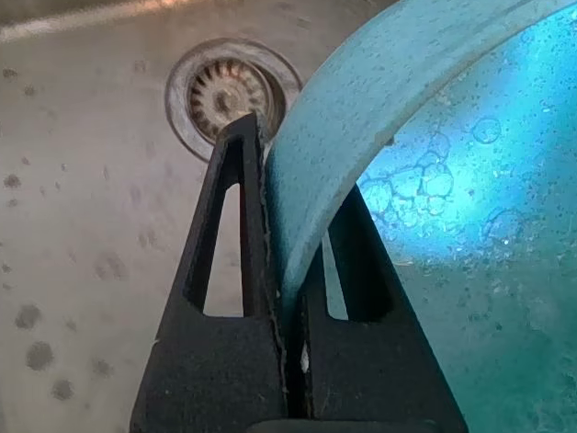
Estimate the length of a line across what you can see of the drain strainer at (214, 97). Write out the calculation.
True size ≈ 11.5 cm
Edges: (167, 114), (293, 70)
Size in the image = √((293 − 167)² + (114 − 70)²) = 133 px
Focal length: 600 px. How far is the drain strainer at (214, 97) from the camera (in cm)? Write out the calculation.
Distance = focal length × true size ÷ size in the image = 600 × 11.5 ÷ 133 = 51.9 cm
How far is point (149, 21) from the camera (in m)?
0.505
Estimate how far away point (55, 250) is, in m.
0.439
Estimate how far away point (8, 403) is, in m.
0.414
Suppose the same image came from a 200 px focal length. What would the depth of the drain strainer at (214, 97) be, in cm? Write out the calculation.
Distance = focal length × true size ÷ size in the image = 200 × 11.5 ÷ 133 = 17.3 cm
